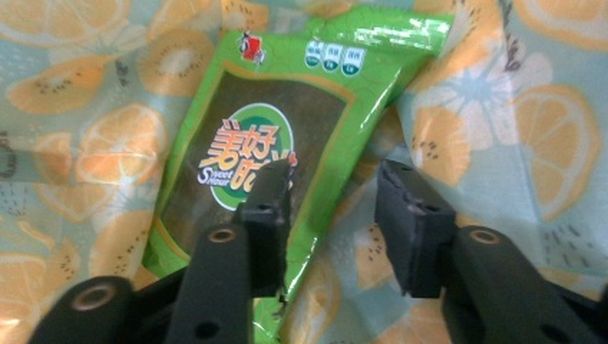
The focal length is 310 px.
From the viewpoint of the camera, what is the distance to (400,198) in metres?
0.076

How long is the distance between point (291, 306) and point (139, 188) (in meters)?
0.095

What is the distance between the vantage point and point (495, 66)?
0.087m

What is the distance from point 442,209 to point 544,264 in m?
0.021

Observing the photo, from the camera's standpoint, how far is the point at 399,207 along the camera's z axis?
0.078 meters

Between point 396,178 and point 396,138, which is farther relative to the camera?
point 396,138

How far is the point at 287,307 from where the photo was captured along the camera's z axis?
11.3 cm

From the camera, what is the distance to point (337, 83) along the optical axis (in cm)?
12.0

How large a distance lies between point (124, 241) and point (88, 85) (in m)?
0.081

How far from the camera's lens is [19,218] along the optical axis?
0.135 metres

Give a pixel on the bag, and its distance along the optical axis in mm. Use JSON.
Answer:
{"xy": [306, 102], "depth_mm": 128}

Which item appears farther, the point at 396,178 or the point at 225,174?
the point at 225,174

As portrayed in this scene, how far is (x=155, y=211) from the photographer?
0.163 meters

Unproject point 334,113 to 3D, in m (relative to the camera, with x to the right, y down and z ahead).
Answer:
(0.012, -0.022, 0.119)

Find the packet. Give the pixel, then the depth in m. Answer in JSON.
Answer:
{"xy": [287, 108], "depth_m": 0.134}

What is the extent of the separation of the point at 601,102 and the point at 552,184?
0.019 meters

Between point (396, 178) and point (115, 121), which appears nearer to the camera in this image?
point (396, 178)

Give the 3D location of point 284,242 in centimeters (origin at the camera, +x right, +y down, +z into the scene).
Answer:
(-0.5, 1.9, 8.2)

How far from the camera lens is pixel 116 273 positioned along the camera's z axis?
149mm
